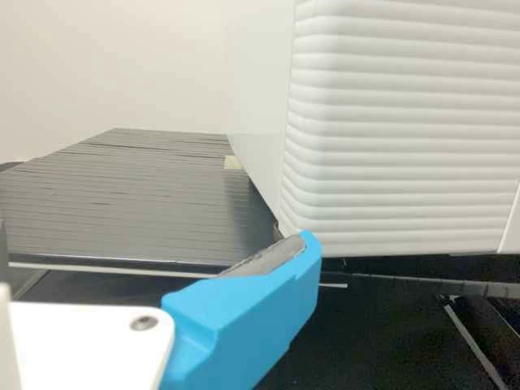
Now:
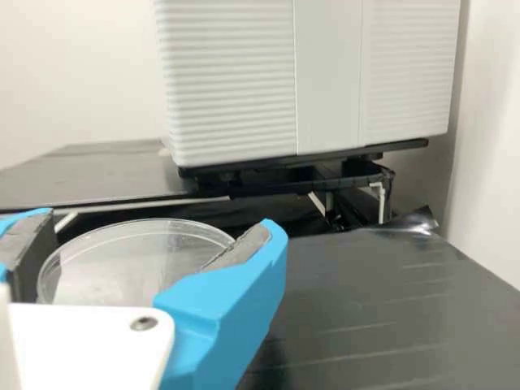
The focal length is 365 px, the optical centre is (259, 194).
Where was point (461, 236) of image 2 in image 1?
out of view
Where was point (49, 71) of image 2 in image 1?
[103, 38]
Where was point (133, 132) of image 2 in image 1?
[186, 121]
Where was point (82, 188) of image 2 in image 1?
[126, 223]
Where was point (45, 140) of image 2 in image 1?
[89, 116]
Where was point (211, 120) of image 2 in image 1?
[369, 186]
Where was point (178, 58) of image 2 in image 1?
[340, 72]
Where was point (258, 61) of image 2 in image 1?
[480, 93]
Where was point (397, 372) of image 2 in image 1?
out of view
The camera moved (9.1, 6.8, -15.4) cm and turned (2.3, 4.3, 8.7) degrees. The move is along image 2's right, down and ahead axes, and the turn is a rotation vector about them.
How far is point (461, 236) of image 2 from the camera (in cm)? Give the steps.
Match in image 1: out of view, so can't triangulate
Depth ≈ 47.6 cm
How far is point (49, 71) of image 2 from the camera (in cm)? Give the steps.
Match in image 1: (103, 38)
Lens distortion: small
Without the rotation = (103, 38) rotated by (-2.3, -4.3, -8.7) degrees = (51, 77)
Disparity in y = 77 − 71 = 6 px, too small to triangulate
Depth ≈ 100.1 cm
